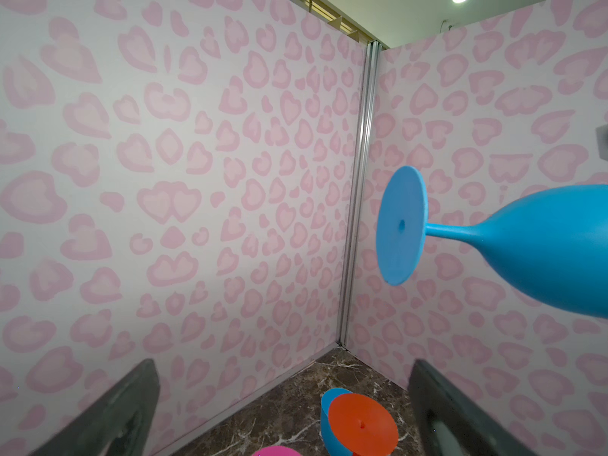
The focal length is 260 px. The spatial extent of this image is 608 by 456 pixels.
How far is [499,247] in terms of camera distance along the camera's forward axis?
0.177 metres

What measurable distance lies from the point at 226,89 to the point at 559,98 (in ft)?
2.294

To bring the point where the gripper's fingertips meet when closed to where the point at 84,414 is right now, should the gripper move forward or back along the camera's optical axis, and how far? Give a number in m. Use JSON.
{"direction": "back", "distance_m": 0.030}

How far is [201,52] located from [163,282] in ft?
1.418

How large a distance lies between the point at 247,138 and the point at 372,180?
0.460 m

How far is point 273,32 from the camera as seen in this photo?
23.14 inches

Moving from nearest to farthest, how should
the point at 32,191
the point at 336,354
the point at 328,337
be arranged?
the point at 32,191
the point at 336,354
the point at 328,337

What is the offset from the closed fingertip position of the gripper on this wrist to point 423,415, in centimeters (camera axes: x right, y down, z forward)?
(4.9, 0.8, -0.4)

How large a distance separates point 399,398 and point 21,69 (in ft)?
3.317

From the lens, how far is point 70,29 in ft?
1.117

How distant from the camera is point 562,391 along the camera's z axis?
618 millimetres

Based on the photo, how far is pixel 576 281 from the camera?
6.07 inches

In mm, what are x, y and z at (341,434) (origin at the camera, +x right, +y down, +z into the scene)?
(38, 206, 277)

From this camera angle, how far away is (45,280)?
0.359 m

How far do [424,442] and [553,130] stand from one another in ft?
2.460

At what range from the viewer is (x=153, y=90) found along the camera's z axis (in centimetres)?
43.0

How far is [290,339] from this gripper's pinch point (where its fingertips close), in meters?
0.753

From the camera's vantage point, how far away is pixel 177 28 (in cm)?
44.3

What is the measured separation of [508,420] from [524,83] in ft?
2.466

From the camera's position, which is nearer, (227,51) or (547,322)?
(227,51)

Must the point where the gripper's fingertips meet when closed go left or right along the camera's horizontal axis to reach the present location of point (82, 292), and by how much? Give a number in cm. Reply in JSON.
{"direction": "left", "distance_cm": 36.3}

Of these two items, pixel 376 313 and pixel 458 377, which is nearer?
pixel 458 377

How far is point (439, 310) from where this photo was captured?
0.771 meters

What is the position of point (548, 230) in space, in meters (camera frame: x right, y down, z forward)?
(0.141, 0.002, 0.162)

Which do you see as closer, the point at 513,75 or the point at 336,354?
the point at 513,75

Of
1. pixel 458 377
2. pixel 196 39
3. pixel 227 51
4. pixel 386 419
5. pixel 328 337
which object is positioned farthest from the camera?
pixel 328 337

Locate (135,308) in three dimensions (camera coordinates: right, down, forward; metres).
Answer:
(-0.323, 0.144, 0.459)
